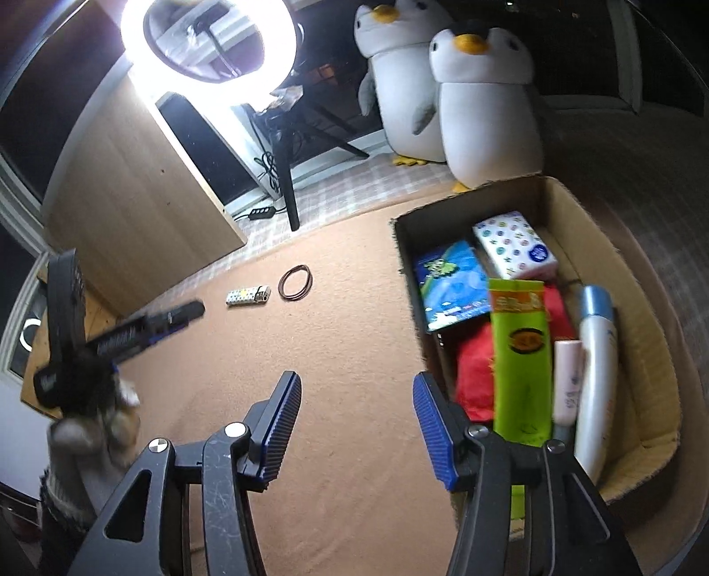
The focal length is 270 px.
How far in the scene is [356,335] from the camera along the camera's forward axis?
27.3cm

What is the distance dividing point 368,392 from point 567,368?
0.166 metres

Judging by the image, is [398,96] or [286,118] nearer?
[398,96]

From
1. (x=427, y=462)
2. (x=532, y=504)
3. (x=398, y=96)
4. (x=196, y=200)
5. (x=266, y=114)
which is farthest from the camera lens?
(x=196, y=200)

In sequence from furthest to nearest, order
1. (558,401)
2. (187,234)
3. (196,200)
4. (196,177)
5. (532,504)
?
(187,234), (196,200), (196,177), (558,401), (532,504)

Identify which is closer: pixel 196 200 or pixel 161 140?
pixel 161 140

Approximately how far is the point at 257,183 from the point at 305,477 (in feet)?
1.682

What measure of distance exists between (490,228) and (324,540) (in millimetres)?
326

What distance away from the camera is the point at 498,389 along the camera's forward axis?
14.0 cm

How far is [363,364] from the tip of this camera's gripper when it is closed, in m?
0.127

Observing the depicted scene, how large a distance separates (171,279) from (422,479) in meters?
0.619

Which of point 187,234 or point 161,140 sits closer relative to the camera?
point 161,140

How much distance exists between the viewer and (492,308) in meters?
0.150

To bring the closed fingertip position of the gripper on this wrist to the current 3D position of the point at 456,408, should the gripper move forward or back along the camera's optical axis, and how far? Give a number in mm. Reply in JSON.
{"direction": "back", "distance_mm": 40}

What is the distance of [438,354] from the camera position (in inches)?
8.57

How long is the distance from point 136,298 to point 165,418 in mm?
416

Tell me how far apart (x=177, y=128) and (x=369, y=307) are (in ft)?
1.681

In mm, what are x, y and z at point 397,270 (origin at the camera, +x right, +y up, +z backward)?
(45, 41, -292)

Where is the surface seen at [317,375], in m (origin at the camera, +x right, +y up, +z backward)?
(-0.038, -0.068, -0.268)

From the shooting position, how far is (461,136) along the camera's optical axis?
22.5cm

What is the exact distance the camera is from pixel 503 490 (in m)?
0.050

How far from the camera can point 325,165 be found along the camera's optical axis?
1.577ft

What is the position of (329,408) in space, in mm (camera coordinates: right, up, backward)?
(-25, -94, -246)

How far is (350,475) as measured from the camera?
8.07 inches

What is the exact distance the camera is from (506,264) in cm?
20.1

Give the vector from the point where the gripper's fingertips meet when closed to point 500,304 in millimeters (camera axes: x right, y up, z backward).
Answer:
(86, 39, -19)

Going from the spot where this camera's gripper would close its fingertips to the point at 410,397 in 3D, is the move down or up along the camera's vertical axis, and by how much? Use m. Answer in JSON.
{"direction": "down", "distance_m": 0.039}
